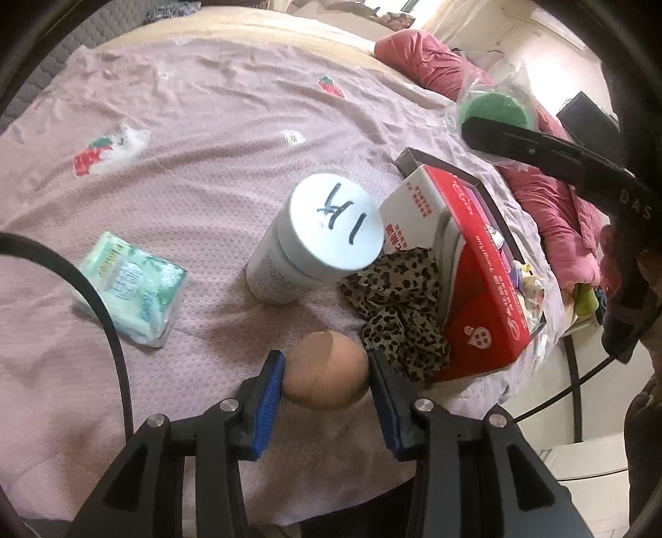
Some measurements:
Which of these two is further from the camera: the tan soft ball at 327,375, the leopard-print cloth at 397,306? the leopard-print cloth
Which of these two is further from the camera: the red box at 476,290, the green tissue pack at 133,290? the red box
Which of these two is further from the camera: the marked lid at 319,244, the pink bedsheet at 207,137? the pink bedsheet
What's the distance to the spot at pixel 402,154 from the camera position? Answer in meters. 0.310 meters
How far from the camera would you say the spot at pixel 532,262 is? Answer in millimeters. 424 millimeters
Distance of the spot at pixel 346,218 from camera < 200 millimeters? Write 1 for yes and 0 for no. 1
